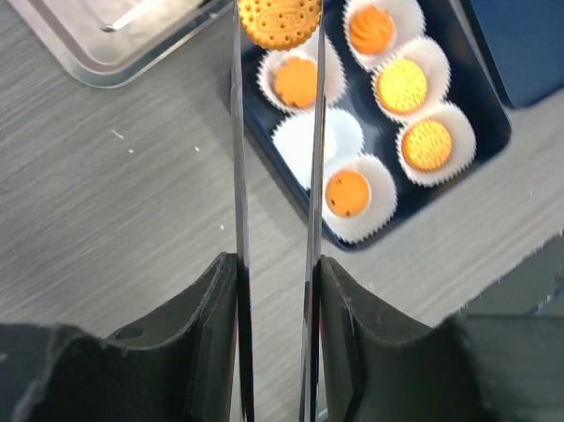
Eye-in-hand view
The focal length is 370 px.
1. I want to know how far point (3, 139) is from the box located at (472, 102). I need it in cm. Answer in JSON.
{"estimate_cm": 40.2}
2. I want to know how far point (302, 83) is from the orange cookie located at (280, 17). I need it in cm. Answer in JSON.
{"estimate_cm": 17.8}
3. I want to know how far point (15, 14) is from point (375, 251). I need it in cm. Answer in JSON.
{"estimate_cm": 36.7}
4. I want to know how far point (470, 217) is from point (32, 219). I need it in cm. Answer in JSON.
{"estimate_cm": 41.0}
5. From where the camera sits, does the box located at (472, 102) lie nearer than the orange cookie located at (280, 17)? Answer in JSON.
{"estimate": false}
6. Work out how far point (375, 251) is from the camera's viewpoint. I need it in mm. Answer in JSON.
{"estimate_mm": 363}
